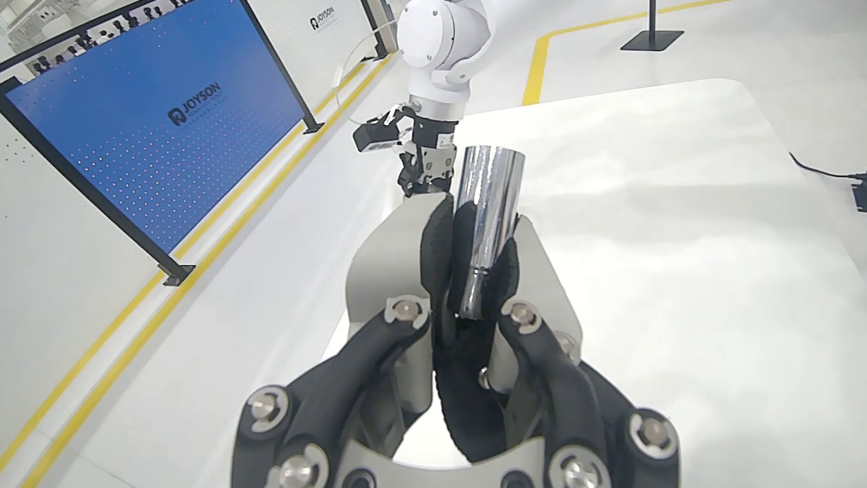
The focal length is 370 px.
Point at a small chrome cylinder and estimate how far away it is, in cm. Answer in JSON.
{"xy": [485, 215], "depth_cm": 11.4}
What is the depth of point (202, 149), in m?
2.116
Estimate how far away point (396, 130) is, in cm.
55.2
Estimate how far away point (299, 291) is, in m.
1.567
